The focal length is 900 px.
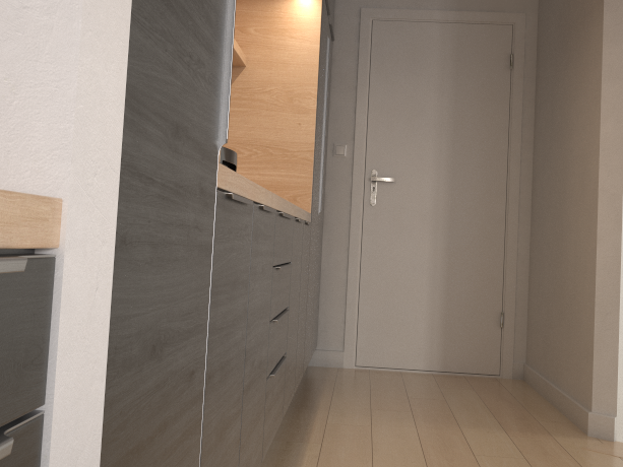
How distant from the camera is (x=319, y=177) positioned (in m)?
4.63

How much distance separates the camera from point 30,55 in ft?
2.46

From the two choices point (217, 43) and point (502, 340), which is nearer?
point (217, 43)

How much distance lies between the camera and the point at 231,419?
6.03 ft

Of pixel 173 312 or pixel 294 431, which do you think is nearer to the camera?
pixel 173 312

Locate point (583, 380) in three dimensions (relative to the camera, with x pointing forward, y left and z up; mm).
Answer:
(3876, -1150, -617)

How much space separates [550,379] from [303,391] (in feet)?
4.05

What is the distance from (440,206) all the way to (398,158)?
0.37 m

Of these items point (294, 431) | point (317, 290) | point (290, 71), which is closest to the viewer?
point (294, 431)

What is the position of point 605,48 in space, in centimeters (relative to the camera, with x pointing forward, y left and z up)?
(373, -122, 77)

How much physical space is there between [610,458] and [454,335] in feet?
6.43

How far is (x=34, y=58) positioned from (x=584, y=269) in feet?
11.4

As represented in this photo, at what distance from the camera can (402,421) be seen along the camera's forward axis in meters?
3.79

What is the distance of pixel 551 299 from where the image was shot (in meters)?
4.59

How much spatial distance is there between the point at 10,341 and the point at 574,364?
12.1ft

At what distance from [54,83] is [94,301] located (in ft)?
0.69

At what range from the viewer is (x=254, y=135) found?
4.12 meters

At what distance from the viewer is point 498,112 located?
207 inches

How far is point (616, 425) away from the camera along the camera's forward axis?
3.65m

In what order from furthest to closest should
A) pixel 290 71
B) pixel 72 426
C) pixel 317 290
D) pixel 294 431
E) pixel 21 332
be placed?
1. pixel 317 290
2. pixel 290 71
3. pixel 294 431
4. pixel 72 426
5. pixel 21 332

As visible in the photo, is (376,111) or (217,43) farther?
(376,111)

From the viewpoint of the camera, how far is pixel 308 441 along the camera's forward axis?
333 centimetres

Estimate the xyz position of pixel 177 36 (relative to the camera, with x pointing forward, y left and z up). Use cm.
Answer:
(113, 17, 25)
